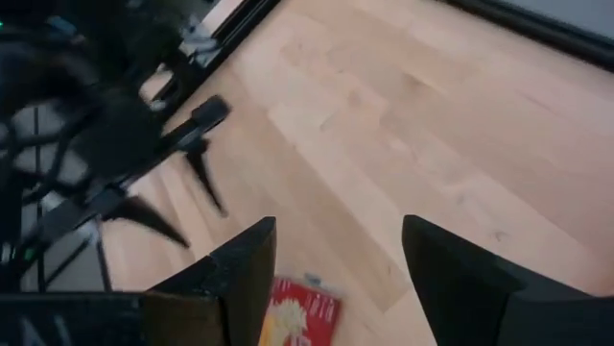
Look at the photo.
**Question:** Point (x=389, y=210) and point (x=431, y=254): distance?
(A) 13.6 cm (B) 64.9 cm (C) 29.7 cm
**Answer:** C

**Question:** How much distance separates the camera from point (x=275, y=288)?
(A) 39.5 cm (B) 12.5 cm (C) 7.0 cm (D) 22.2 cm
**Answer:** A

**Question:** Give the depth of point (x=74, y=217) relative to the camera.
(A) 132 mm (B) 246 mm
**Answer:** B

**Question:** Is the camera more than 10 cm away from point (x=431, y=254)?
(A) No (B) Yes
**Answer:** A

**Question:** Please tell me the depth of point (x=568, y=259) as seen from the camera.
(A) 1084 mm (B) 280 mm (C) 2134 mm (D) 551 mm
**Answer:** B

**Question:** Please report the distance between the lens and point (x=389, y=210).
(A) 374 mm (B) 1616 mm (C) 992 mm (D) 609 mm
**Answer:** A

